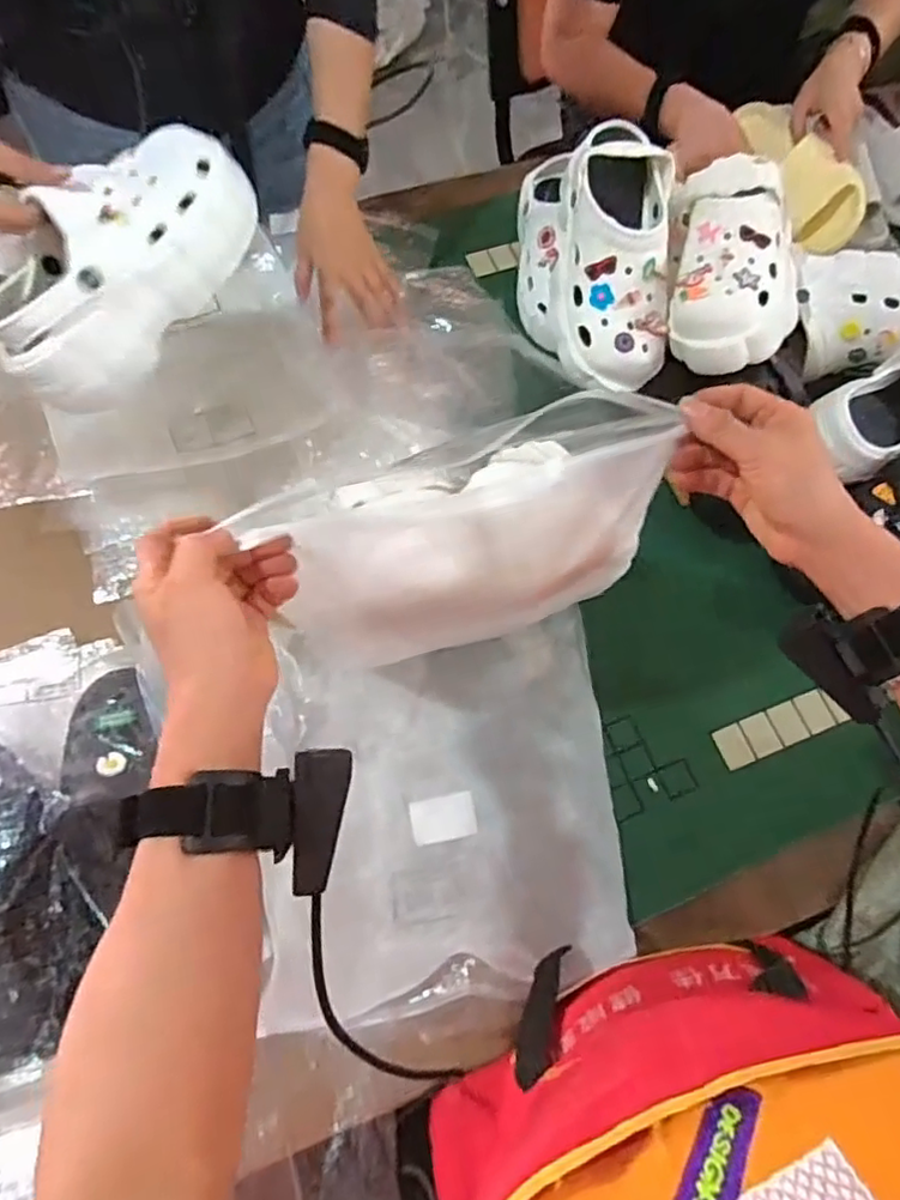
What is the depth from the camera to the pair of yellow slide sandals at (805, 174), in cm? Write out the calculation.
Edge pixels: (761, 102), (832, 253)
Real span across the line of sight ≈ 22.4 cm
Span in the image = √((832 - 761)² + (253 - 102)²) = 167 px
Focal length ≈ 710 px
Distance = focal length × real span / span in the image = 710 × 22.4 / 167 = 95.2 cm
